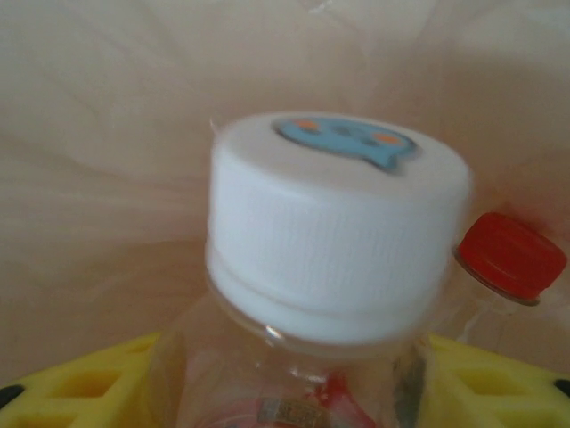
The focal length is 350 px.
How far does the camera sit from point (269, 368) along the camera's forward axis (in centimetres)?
7.8

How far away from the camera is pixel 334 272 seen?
7.0 cm

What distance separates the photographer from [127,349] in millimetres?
77

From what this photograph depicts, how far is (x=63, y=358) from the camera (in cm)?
15.1

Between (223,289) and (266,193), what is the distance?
0.025 meters

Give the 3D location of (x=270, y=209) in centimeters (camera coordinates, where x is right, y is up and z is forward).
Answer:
(-0.2, 0.1, 6.8)

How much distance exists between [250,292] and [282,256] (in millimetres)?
11

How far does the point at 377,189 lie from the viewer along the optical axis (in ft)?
0.227

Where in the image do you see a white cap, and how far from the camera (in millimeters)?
(338, 232), 67 millimeters

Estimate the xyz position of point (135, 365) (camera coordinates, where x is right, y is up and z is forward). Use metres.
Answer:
(-0.029, -0.030, 0.070)

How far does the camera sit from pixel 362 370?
0.255ft

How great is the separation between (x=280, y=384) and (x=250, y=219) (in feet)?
0.120

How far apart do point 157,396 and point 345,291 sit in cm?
4.6

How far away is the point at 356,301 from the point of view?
0.237 feet

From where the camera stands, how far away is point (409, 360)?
0.259 feet
